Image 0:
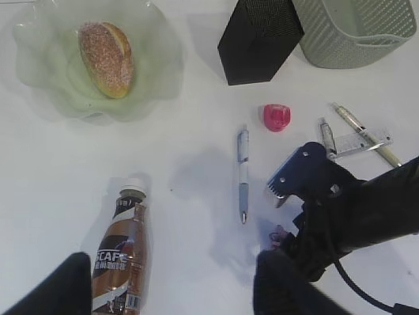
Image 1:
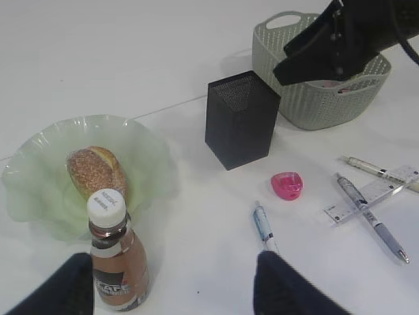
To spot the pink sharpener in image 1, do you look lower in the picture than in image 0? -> yes
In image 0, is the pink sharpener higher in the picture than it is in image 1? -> yes
